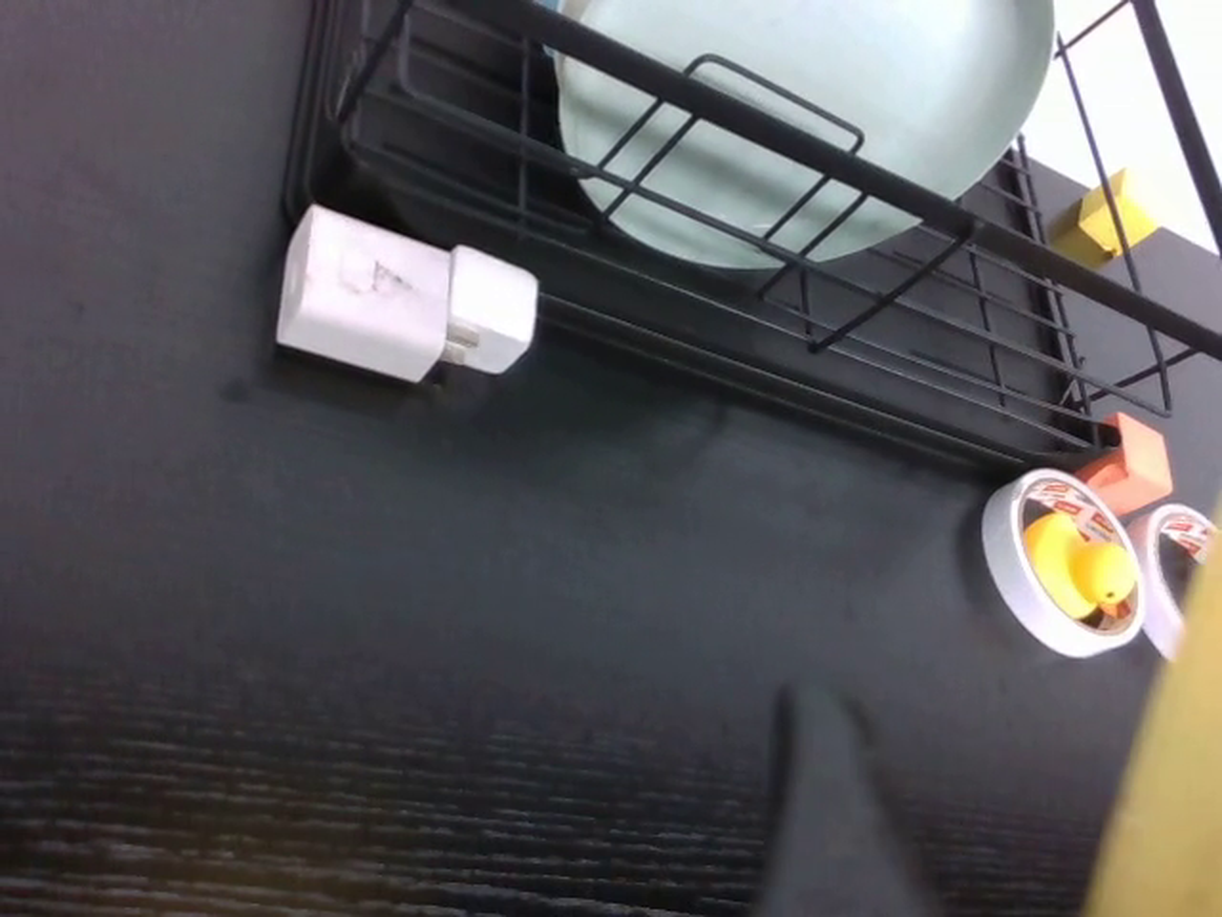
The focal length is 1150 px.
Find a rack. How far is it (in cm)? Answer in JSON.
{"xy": [930, 339], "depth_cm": 60.8}
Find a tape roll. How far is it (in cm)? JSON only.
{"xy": [1041, 491], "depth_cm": 59.1}
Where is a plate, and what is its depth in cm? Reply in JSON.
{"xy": [936, 77], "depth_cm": 46.9}
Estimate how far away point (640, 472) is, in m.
0.480
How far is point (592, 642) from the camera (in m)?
0.428
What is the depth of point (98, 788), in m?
0.320
